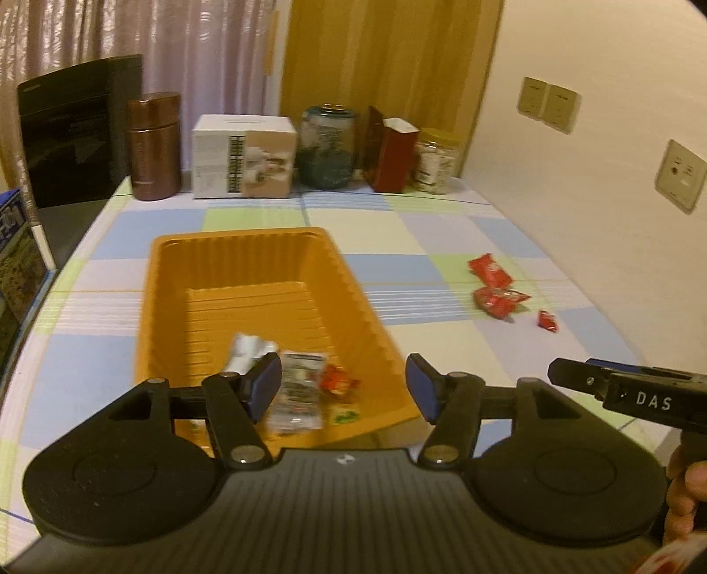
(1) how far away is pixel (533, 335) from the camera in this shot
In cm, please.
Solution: about 39.4 cm
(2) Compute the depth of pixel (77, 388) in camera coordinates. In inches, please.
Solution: about 9.1 in
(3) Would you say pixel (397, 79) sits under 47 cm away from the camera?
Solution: no
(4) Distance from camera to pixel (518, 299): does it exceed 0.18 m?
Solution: yes
